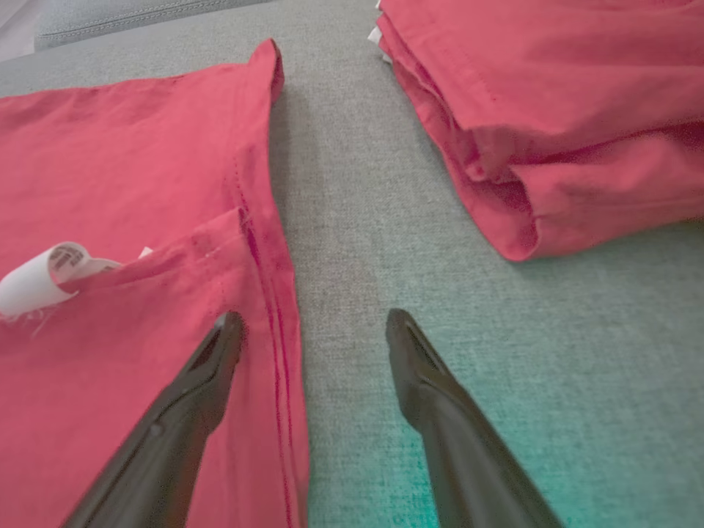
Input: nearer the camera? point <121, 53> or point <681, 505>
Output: point <681, 505>
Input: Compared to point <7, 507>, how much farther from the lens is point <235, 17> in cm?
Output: roughly 17.7 centimetres
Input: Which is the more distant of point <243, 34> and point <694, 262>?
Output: point <243, 34>
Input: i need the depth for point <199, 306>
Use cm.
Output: roughly 10.2 centimetres
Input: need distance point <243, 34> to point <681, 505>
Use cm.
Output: roughly 29.0 centimetres
